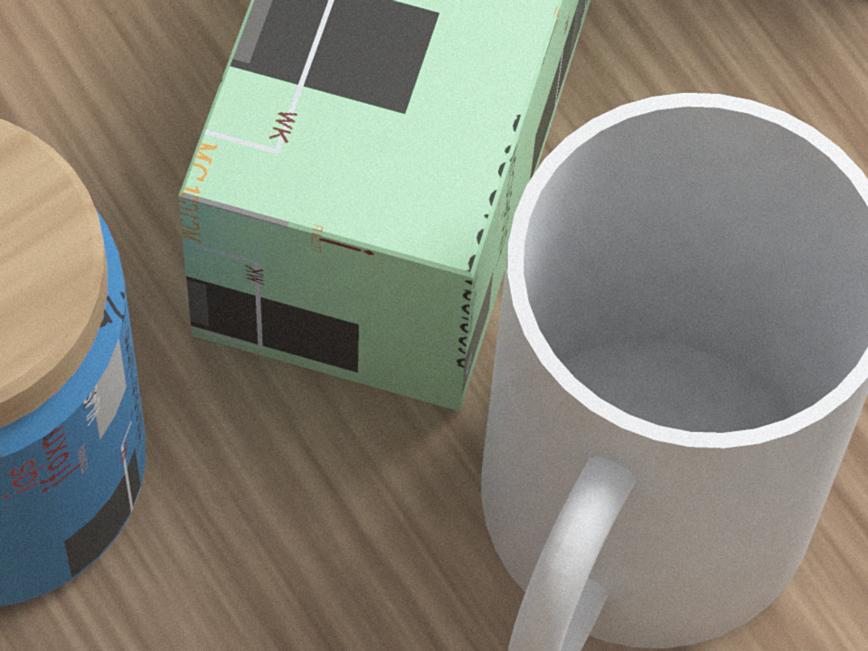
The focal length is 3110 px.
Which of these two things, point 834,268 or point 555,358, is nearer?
point 555,358

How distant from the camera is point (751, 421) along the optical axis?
2.306ft

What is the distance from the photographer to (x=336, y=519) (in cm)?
69.4

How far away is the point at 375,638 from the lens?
683mm

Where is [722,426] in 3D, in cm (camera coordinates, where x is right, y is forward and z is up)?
(6.5, 70.2, -2.3)

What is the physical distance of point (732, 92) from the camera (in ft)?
2.439

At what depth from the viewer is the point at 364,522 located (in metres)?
0.694

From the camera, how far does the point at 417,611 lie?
27.00 inches

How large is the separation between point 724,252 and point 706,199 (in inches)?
0.88

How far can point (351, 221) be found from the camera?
25.43 inches

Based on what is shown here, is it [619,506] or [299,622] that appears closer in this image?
[619,506]

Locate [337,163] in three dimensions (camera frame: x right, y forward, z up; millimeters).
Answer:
(-20, 652, 34)

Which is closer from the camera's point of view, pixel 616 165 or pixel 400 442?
pixel 616 165

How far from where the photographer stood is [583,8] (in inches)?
29.02

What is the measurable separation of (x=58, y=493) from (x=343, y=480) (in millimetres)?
84

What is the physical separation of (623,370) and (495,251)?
49 mm

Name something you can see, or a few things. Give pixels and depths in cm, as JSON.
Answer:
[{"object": "mug", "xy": [681, 327], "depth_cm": 70.2}]

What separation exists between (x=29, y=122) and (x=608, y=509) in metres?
0.209
